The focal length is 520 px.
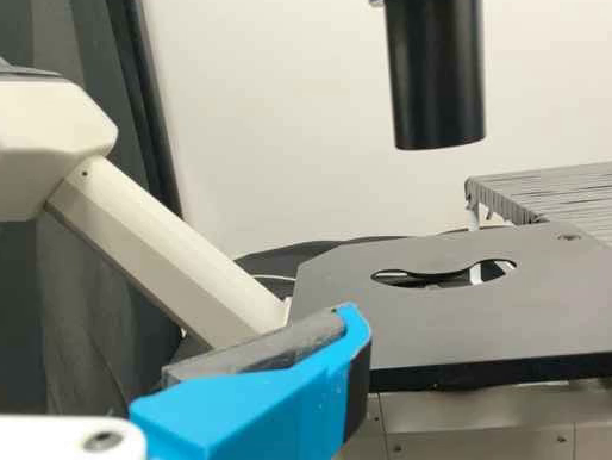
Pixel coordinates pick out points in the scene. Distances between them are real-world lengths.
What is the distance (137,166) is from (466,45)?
2.749 feet

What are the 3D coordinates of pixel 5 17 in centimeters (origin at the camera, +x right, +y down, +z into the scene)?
(-41.4, -29.3, 72.5)

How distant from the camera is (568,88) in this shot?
92.5 cm

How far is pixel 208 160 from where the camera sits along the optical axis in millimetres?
1038

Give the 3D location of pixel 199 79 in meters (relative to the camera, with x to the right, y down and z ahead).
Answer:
(-0.203, -0.287, 1.000)

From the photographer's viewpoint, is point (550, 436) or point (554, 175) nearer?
point (550, 436)

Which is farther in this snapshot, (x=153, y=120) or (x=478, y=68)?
(x=153, y=120)

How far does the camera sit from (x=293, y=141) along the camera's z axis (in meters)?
1.005

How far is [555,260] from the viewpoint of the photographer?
305mm

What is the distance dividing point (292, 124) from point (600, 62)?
535mm

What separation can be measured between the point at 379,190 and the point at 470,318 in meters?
0.772

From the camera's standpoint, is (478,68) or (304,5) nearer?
(478,68)

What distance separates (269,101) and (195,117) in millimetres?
150

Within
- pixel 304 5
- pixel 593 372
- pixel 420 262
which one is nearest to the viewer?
pixel 593 372

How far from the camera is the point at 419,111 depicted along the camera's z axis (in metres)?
0.257

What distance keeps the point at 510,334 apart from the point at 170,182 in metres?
0.869

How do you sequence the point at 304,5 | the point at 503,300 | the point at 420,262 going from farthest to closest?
the point at 304,5 > the point at 420,262 > the point at 503,300

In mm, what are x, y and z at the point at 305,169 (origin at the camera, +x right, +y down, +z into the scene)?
(-1, -117, 1016)

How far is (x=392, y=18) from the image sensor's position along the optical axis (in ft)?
0.833

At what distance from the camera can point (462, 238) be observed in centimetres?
35.9

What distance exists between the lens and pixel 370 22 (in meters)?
0.930

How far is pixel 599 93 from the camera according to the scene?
0.920 meters

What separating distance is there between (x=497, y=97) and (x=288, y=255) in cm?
47.5
